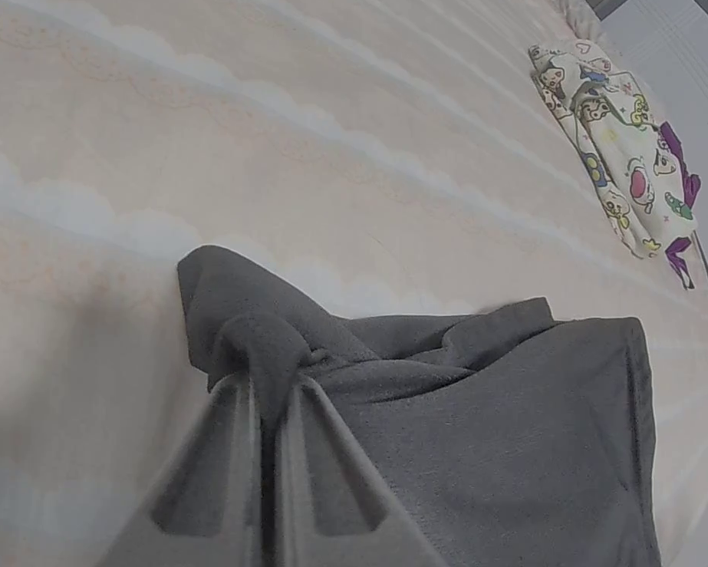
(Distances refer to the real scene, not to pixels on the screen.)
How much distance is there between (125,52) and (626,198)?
20.67 inches

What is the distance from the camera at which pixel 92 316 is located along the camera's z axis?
3.62 inches

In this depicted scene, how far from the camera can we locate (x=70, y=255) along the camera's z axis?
0.091 m

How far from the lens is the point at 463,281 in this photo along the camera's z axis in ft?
0.670

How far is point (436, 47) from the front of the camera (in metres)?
0.291

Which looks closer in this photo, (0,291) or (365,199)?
(0,291)

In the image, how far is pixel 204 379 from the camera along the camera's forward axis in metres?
0.110

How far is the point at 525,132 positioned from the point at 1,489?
416 mm

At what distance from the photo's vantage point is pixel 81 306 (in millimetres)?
91

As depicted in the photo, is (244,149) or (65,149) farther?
(244,149)

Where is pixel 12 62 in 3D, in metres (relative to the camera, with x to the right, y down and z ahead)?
(-0.109, -0.066, 0.084)

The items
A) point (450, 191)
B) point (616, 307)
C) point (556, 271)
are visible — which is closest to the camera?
point (450, 191)

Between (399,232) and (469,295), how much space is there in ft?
0.169

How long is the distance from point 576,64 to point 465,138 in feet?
1.046

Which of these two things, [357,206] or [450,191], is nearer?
[357,206]

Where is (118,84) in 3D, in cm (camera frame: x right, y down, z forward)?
(-8.1, -6.6, 10.9)

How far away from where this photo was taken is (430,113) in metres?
0.240

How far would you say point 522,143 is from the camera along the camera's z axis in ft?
1.088

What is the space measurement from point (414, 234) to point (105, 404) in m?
0.145

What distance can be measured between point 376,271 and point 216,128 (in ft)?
0.279

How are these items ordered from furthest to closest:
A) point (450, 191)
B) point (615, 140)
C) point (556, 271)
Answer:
point (615, 140) → point (556, 271) → point (450, 191)

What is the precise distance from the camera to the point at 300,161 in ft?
0.512

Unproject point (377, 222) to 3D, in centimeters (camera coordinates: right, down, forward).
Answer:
(1.0, -2.6, 17.5)
